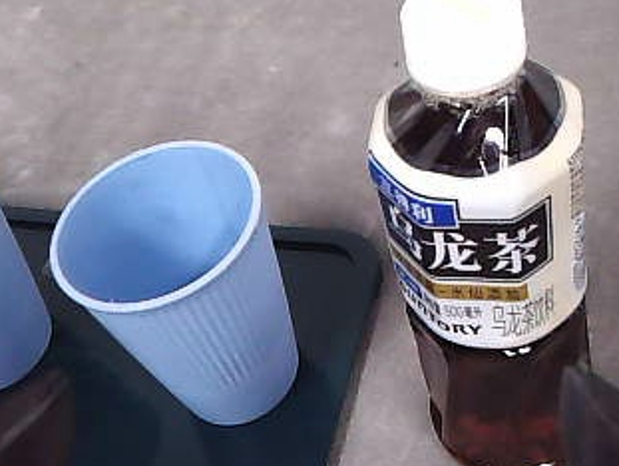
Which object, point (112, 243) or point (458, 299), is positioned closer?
point (458, 299)

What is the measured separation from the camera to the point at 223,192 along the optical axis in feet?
1.19

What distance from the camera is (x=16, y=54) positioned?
2.015 ft

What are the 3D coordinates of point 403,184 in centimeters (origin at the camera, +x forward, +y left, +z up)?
(24.0, -2.5, 1.3)

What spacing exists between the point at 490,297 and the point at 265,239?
10.1cm

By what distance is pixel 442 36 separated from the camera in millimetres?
219

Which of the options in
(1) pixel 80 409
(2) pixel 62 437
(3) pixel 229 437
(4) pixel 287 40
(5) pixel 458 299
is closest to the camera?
(2) pixel 62 437

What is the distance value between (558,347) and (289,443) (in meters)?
0.14

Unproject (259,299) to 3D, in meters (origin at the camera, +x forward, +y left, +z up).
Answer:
(0.341, 0.019, -0.025)

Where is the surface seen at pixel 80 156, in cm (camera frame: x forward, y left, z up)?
(53.2, 13.6, 4.6)

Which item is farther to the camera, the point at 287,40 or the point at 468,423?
the point at 287,40

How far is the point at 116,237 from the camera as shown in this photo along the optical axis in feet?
1.21

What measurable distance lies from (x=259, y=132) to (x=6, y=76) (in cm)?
20.2

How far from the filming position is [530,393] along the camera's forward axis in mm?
309

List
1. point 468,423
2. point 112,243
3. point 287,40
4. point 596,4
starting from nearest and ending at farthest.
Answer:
point 468,423
point 112,243
point 596,4
point 287,40

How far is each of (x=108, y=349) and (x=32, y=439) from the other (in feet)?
1.09

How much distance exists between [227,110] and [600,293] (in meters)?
0.24

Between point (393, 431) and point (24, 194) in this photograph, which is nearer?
point (393, 431)

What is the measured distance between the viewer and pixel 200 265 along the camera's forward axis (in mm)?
397

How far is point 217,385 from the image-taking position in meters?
0.36

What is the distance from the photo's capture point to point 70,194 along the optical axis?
20.20 inches

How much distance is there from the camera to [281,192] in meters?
0.48

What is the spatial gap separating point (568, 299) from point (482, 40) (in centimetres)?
9.6
